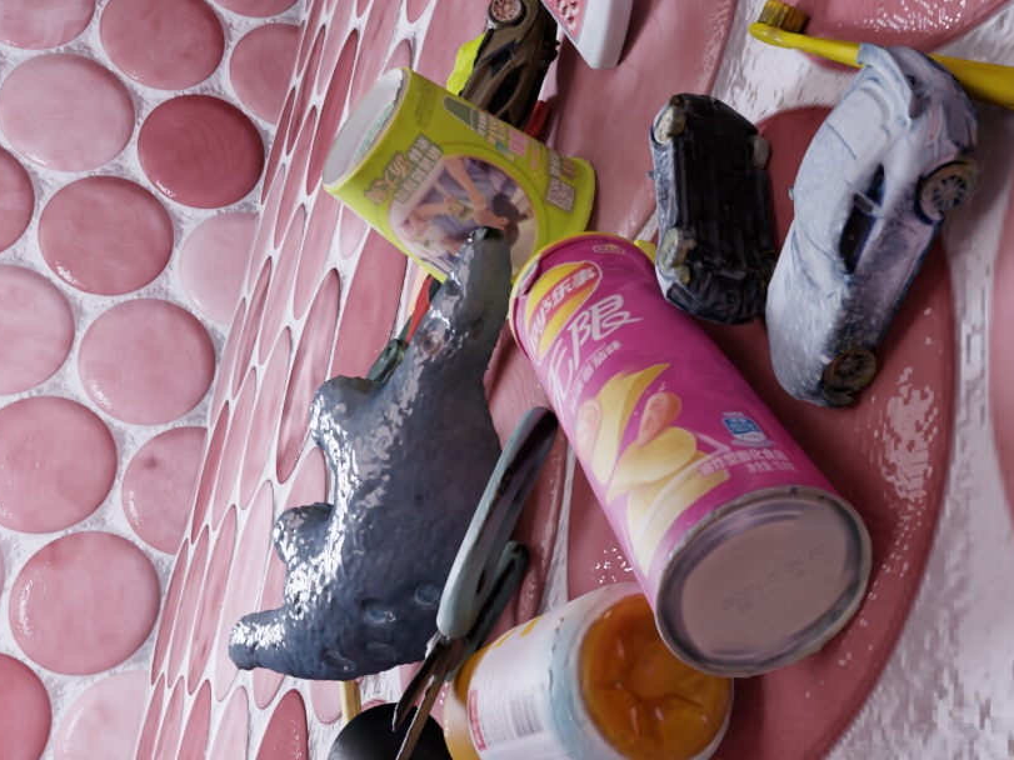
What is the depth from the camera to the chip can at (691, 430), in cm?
42.6
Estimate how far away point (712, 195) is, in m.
0.44
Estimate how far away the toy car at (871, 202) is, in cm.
36.6
